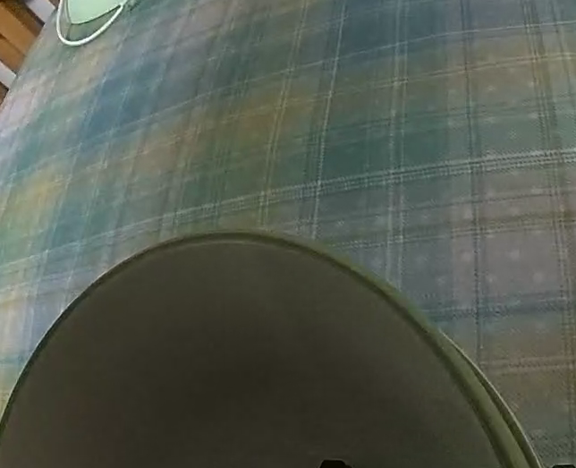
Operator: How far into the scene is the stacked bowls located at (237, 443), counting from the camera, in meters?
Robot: 0.12 meters, roughly.
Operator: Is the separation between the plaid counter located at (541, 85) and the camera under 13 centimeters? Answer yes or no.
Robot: no
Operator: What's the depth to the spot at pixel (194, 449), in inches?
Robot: Somewhere near 5 inches.
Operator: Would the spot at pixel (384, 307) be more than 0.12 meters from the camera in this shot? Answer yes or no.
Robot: no
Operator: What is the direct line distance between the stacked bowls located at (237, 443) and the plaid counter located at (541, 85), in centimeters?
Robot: That's roughly 17 centimeters.
